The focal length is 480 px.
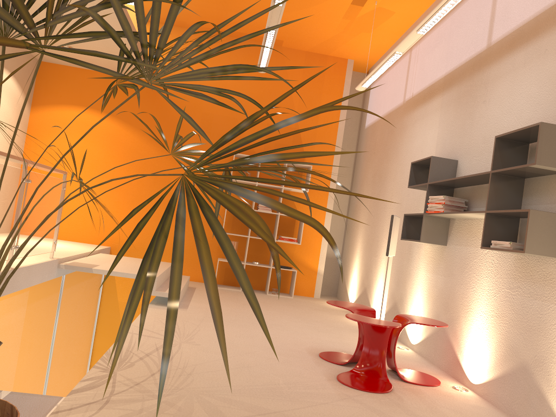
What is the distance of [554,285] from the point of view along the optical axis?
9.54ft

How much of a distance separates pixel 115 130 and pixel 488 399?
6.10m

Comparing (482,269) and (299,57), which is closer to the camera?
(482,269)

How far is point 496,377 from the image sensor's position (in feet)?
10.9

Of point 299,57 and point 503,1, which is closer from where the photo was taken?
point 503,1

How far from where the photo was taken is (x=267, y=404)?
2.72m

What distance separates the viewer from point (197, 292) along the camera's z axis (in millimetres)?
6334

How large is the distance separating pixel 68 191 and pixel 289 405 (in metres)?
5.65

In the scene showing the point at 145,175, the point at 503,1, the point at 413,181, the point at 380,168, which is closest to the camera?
the point at 145,175

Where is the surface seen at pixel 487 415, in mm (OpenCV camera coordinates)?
(1341, 1327, 3084)

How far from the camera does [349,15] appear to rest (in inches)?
245

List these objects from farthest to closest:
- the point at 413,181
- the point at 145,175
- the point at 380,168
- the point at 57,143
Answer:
the point at 57,143 → the point at 380,168 → the point at 413,181 → the point at 145,175

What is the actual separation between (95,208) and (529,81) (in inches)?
235

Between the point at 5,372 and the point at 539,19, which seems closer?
the point at 539,19

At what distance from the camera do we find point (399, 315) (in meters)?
3.87

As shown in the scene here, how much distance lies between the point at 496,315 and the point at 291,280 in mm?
4254

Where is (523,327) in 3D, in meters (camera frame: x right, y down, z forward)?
(1.60, 0.77, 3.14)

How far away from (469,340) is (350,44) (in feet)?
16.0

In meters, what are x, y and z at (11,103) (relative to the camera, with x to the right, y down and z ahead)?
(-3.62, -1.42, 6.54)

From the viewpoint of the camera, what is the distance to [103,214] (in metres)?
7.25

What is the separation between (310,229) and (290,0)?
3.36 m

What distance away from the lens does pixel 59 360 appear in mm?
5666

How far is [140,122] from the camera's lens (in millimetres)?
7345
